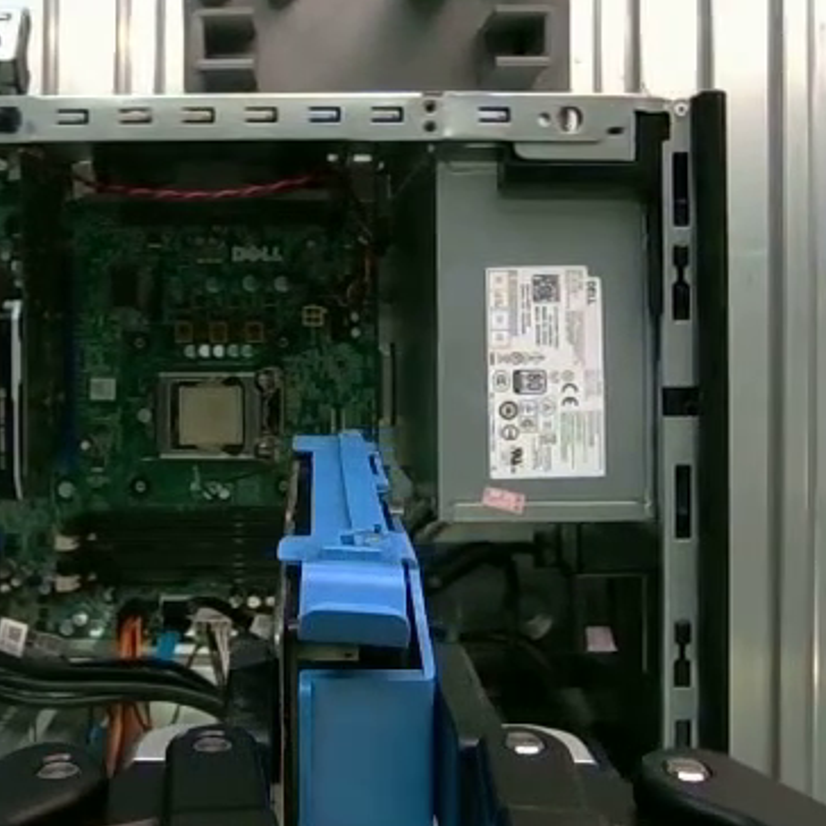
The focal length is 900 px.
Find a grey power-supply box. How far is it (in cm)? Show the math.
Pixel: (538, 352)
Opposite edges: (530, 519), (549, 166)
Apparent span = √((549 - 530)² + (519 - 166)²) = 354 px
Physical span ≈ 12.9 cm
Distance from the camera = focal length · physical span / apparent span = 900 · 12.9 / 354 = 32.8 cm
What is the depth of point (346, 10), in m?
0.482
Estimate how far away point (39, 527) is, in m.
0.467
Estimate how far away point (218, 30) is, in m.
0.454
